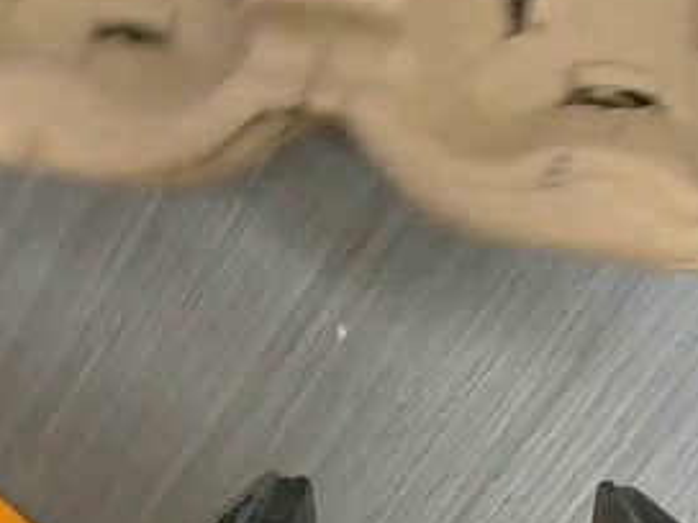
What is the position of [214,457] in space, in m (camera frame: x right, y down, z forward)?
(-0.037, 0.055, 0.283)

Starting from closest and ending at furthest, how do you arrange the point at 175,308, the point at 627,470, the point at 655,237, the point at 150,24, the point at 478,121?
the point at 655,237 → the point at 478,121 → the point at 150,24 → the point at 627,470 → the point at 175,308

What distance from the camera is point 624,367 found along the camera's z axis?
25.8 cm

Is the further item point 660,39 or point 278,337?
point 278,337

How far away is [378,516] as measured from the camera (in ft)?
0.903

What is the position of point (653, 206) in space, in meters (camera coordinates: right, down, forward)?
(0.053, -0.010, 0.174)

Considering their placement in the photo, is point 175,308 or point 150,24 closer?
point 150,24

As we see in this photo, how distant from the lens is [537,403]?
0.264 metres

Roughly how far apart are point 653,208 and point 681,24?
0.186 feet

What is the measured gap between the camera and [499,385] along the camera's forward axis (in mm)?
265

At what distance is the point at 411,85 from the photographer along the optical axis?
193 millimetres

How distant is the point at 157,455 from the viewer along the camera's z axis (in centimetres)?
28.6

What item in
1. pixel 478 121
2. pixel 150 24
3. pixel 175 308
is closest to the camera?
pixel 478 121

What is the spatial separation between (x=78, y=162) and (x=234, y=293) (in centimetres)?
8.4

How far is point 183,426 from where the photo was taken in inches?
11.17

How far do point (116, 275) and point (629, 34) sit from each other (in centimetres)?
14.9

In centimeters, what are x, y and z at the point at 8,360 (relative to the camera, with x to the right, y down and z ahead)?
(-9.4, 2.8, 29.2)

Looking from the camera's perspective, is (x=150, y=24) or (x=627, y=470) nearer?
(x=150, y=24)

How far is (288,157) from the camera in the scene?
10.66 inches

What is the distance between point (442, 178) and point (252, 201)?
0.099 m

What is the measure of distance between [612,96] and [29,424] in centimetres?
18.4

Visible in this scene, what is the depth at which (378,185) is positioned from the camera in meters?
0.267

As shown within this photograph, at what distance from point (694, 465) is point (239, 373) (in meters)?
0.125
